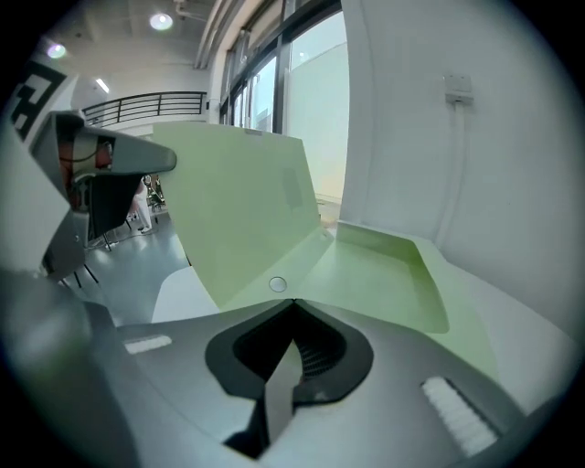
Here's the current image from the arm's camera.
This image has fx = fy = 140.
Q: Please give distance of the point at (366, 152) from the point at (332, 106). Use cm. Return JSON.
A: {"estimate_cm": 67}
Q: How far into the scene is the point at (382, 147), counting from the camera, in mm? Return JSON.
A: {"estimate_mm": 365}
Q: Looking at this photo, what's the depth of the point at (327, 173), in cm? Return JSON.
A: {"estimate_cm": 94}
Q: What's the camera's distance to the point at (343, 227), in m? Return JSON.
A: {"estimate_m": 0.35}
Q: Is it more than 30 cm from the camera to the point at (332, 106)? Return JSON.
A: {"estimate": true}
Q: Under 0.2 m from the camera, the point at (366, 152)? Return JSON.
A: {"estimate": false}
